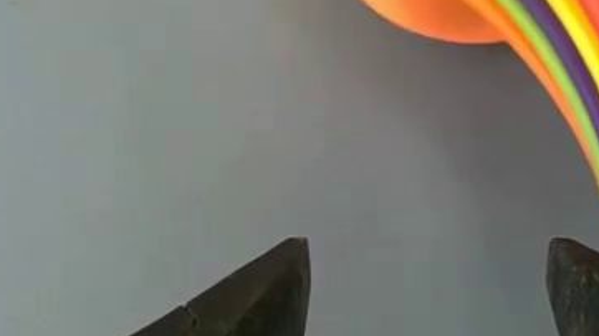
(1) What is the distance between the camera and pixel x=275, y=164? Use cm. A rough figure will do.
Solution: 14
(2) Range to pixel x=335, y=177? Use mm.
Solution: 139
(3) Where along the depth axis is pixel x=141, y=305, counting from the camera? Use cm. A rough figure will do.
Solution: 14
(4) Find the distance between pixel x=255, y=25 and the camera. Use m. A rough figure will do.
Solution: 0.14
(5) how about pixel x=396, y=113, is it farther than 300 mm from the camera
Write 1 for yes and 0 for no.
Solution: 0
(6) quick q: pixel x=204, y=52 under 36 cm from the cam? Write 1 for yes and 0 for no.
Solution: 1
